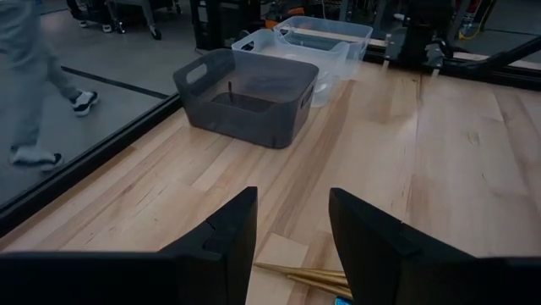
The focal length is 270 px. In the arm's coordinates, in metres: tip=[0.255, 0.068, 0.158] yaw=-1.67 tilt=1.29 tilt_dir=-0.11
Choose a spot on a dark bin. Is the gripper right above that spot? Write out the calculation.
Dark bin: pixel (245, 90)
Going straight down, the gripper lands: below the picture
Offset right in the picture: about -0.059 m
Offset up in the picture: about 0.409 m
Picture right, in the arm's axes = (cos(yaw), sin(yaw)) = (cos(-1.67), sin(-1.67)) = (-0.099, -0.995)
Picture up, in the arm's axes = (-sin(yaw), cos(yaw)) = (0.995, -0.099)
Move = offset right * picture right + offset up * picture up = -0.059 * (-0.099, -0.995) + 0.409 * (0.995, -0.099) = (0.413, 0.018) m
Goal = tip + move = (0.255, 0.068) + (0.413, 0.018) = (0.668, 0.086) m
Length of the move = sqrt(0.413^2 + 0.018^2) = 0.413 m
Lined up (within 0.02 m)? 0.413 >= 0.02, so no
